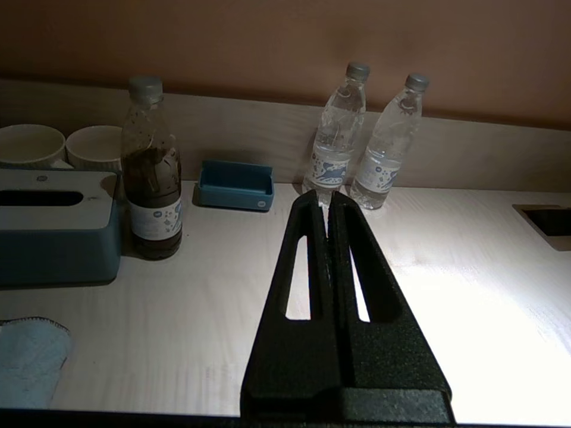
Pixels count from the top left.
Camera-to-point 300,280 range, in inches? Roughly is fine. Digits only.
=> 20
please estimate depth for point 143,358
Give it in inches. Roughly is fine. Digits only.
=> 16
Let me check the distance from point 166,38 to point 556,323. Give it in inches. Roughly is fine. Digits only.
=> 26
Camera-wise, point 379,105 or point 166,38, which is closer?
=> point 166,38
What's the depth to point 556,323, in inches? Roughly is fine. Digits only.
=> 22
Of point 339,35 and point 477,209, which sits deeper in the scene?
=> point 477,209
